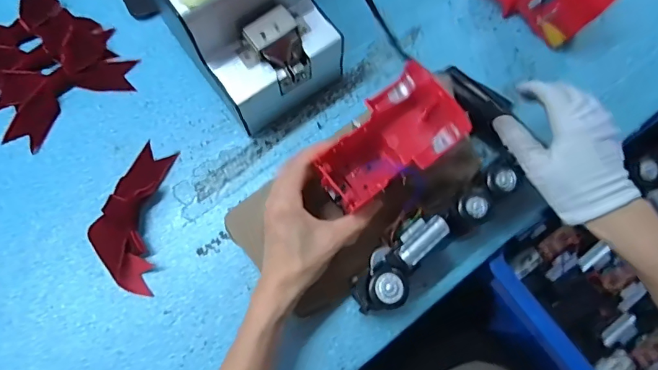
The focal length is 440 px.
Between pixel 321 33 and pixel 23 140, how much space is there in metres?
0.346

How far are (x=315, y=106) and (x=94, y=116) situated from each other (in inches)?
9.71

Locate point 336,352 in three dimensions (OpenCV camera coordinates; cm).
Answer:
(0.7, 16.1, 42.0)

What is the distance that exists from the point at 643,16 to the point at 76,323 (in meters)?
0.713

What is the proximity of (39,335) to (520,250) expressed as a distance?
1.748 feet

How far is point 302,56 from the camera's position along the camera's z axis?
42.2cm

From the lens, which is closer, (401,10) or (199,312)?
(199,312)

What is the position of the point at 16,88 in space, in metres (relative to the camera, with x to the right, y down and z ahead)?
(-0.348, -0.108, 0.488)

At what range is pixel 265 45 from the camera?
0.401m

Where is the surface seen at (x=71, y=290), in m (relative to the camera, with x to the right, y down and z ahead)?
(-0.255, 0.105, 0.434)

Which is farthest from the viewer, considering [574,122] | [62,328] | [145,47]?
[145,47]

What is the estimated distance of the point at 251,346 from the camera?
1.149 feet

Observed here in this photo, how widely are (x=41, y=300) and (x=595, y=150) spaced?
527 mm

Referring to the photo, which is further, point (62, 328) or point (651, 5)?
point (651, 5)

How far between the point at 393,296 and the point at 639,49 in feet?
1.463

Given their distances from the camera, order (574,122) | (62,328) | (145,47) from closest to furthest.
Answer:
(574,122)
(62,328)
(145,47)

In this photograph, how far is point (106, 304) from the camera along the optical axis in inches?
16.98

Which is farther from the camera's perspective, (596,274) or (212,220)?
(596,274)

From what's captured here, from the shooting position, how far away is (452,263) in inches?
17.40

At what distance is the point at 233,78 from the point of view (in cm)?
48.2

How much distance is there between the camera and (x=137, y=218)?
437 mm

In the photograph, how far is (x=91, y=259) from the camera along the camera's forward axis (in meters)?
0.444

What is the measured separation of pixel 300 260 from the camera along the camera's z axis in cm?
35.8
